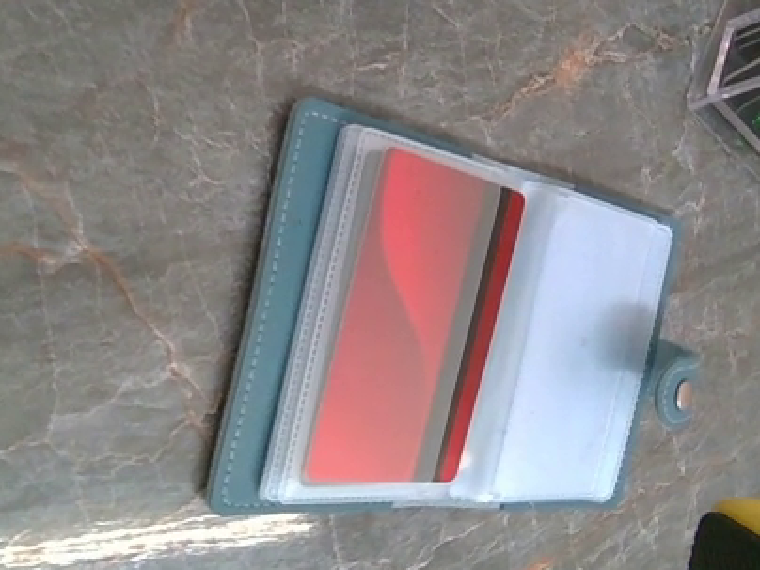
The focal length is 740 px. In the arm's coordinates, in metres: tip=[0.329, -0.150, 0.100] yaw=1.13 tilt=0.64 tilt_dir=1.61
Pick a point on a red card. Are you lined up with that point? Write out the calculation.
Red card: at (407, 316)
Spot straight below the gripper: (119, 358)
Error right in the picture ≈ 0.074 m
Error up in the picture ≈ 0.001 m
Picture right, in the arm's axes = (cos(yaw), sin(yaw)) = (cos(1.13), sin(1.13)) = (0.427, 0.904)
Picture up, in the arm's axes = (-sin(yaw), cos(yaw)) = (-0.904, 0.427)
Move = error right × picture right + error up × picture up = 0.074 × (0.427, 0.904) + 0.001 × (-0.904, 0.427) = (0.031, 0.067) m
Goal = tip + move = (0.329, -0.150) + (0.031, 0.067) = (0.360, -0.083) m
Length of the move = √(0.031² + 0.067²) = 0.074 m
Lined up (within 0.02 m)? 0.074 ≥ 0.02, so no
